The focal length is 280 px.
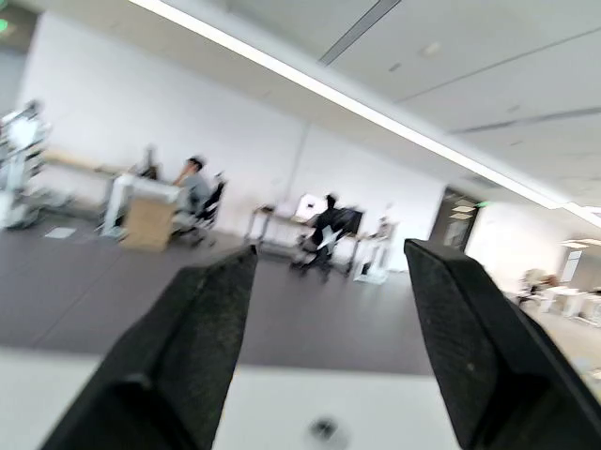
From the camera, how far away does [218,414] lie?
0.070 metres

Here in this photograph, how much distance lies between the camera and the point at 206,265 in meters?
0.070

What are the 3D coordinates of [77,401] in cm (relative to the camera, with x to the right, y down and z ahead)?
(-3.6, 2.5, 4.3)

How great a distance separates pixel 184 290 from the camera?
63mm

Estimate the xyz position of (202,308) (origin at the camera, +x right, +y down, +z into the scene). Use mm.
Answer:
(-25, 15, 63)

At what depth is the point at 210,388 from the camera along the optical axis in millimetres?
66

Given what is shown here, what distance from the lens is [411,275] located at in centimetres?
9.0

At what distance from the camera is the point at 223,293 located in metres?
0.072

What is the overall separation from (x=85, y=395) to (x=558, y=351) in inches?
3.26

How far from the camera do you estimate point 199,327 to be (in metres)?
0.061

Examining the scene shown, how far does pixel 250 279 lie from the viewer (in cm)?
9.2

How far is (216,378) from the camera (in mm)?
69

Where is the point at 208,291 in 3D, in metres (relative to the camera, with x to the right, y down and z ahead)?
(-0.025, 0.012, 0.065)
